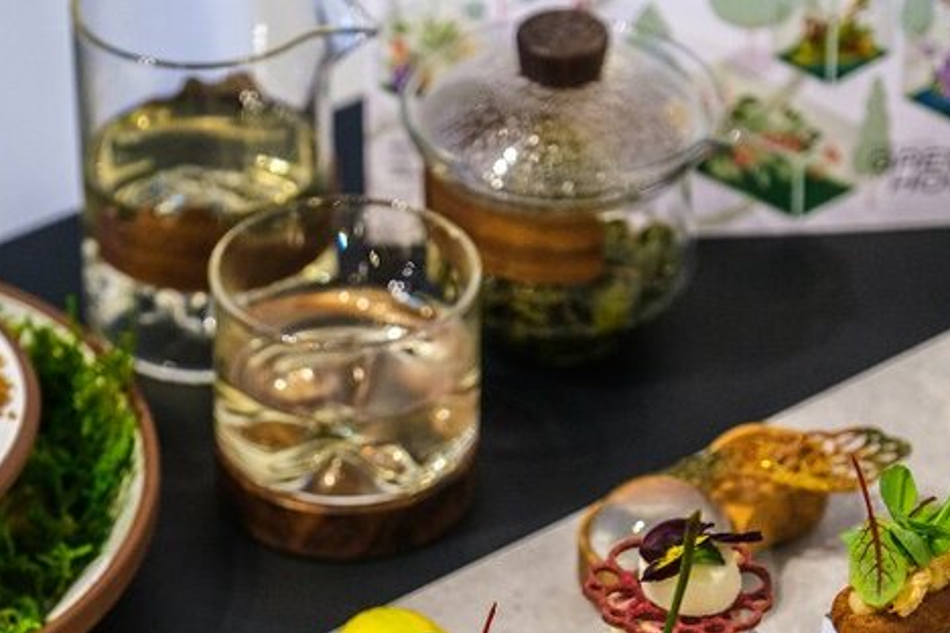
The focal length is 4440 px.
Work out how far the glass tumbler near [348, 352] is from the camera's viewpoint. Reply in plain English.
It's 1.24 m away.
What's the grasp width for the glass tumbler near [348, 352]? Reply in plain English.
Roughly 0.08 m.
